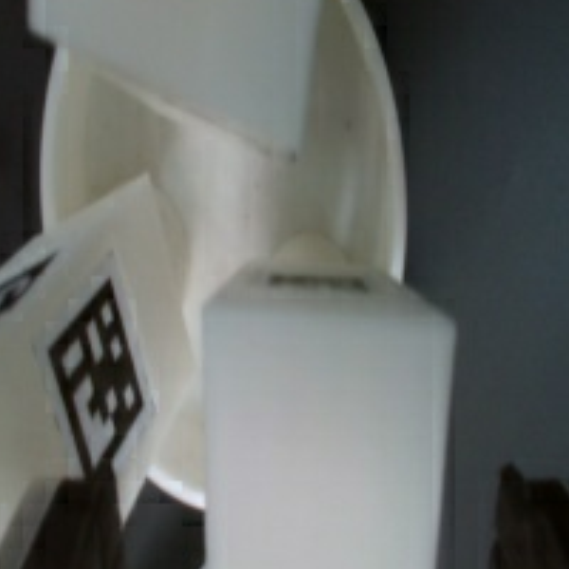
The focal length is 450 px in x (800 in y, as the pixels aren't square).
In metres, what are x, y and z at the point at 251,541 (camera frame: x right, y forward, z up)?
(-0.005, 0.067, -0.022)

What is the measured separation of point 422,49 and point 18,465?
125 mm

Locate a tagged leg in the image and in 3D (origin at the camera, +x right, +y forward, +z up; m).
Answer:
(69, 342), at (-0.044, 0.093, -0.007)

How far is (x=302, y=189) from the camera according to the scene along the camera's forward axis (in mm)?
150

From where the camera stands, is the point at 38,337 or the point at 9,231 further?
the point at 9,231

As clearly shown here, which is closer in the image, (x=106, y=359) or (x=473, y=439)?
(x=106, y=359)

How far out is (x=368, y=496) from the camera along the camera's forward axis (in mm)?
65

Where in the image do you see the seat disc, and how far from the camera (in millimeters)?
(211,172), 149 millimeters

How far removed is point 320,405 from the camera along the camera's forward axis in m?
0.062

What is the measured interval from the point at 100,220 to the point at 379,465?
0.076m

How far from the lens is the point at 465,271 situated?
0.510 ft

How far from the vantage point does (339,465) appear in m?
0.064

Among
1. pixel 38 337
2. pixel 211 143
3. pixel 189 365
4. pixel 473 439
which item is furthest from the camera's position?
pixel 473 439

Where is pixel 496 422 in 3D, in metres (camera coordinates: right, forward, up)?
(0.077, 0.166, -0.028)

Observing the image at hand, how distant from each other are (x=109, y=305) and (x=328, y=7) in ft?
0.259

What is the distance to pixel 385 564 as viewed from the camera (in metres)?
0.067

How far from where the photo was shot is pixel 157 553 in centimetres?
18.4

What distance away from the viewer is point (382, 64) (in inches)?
5.11

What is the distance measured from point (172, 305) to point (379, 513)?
0.075 meters
